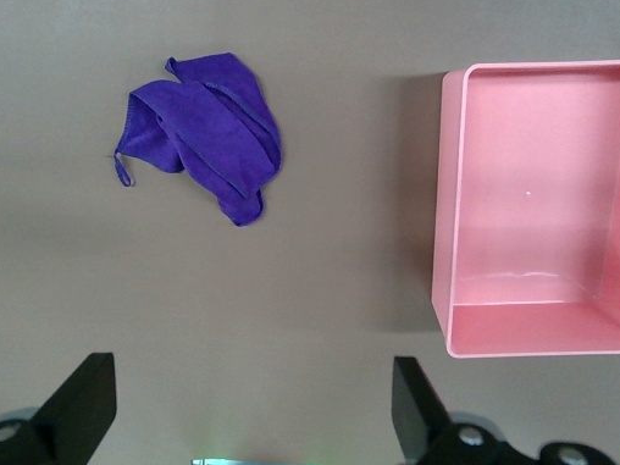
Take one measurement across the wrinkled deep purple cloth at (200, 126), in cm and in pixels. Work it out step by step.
Actual size ≈ 19.1 cm
Edges: (128, 101), (280, 155)
Apparent size = √((280 - 128)² + (155 - 101)²) = 161 px
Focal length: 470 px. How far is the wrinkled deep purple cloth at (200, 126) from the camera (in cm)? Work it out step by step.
Depth = focal length · actual size / apparent size = 470 · 19.1 / 161 = 55.8 cm
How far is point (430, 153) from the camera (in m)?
0.577
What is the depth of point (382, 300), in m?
0.630
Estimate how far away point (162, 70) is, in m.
0.556
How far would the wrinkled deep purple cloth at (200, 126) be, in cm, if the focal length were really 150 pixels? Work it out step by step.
Depth = focal length · actual size / apparent size = 150 · 19.1 / 161 = 17.8 cm
